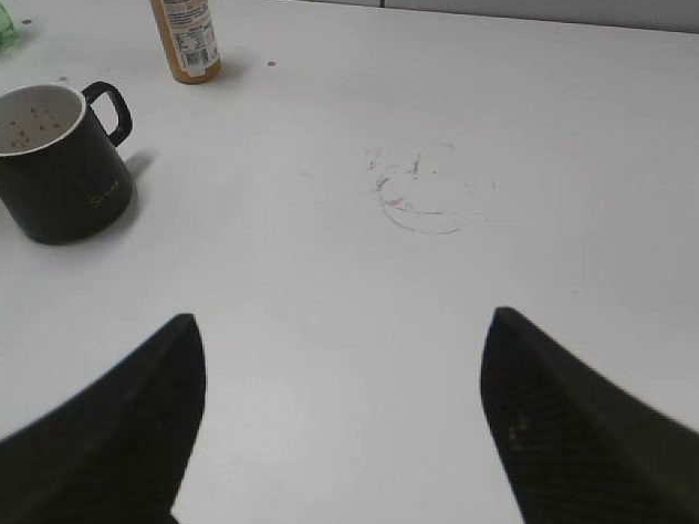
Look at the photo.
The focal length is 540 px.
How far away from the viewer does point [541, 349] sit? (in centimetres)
Looks like 9.9 cm.
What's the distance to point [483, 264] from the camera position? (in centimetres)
39.5 cm.
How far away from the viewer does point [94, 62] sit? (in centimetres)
Roughly 56.5 cm.
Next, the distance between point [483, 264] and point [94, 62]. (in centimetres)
45.3 cm or so.
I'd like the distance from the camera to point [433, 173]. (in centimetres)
Its depth is about 45.4 cm.
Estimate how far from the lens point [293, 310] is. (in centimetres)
The camera is 37.5 cm from point [293, 310].
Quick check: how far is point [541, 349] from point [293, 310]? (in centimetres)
Best guess: 28.5 cm.
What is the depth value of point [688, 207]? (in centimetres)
Estimated at 42.5 cm.
